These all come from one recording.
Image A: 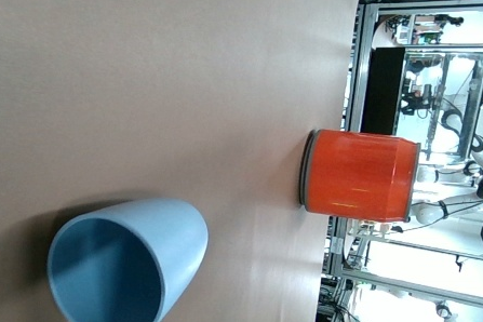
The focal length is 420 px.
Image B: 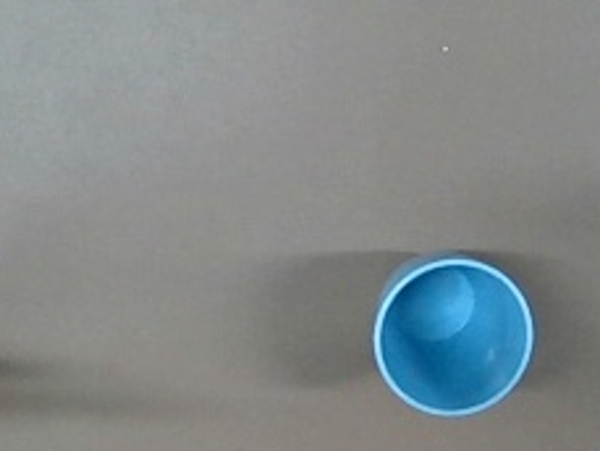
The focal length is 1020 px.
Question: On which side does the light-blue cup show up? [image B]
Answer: right

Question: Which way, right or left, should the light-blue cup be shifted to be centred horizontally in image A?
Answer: right

